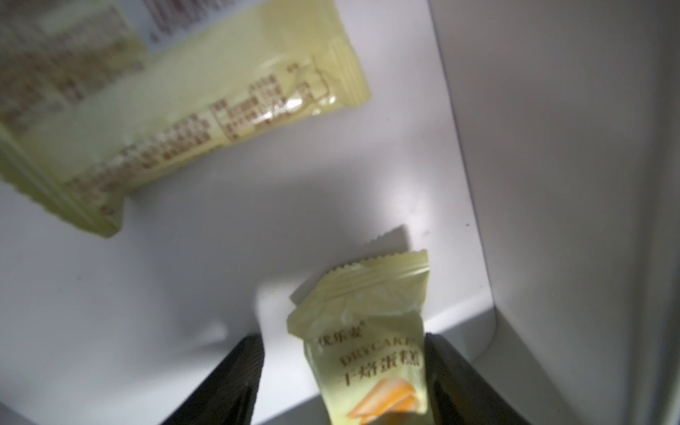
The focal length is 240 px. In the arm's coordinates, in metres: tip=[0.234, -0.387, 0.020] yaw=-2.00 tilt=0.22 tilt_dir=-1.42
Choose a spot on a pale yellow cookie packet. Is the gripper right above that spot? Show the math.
Pale yellow cookie packet: pixel (372, 341)
Going straight down, the gripper lands at: (339, 347)
Gap right in the image ≈ 0.008 m
Gap up in the image ≈ 0.018 m
Image right, in the arm's axes = (cos(yaw), sin(yaw)) = (cos(-2.00), sin(-2.00)) = (-0.416, -0.909)
Image up, in the arm's axes = (-sin(yaw), cos(yaw)) = (0.909, -0.416)
Move = gap right · image right + gap up · image up = 0.008 · (-0.416, -0.909) + 0.018 · (0.909, -0.416) = (0.013, -0.015) m
Goal = tip + move = (0.234, -0.387) + (0.013, -0.015) = (0.247, -0.402) m
Distance to move = √(0.013² + (-0.015)²) = 0.01985 m
Lined up (within 0.02 m)? 0.01985 < 0.02, so yes
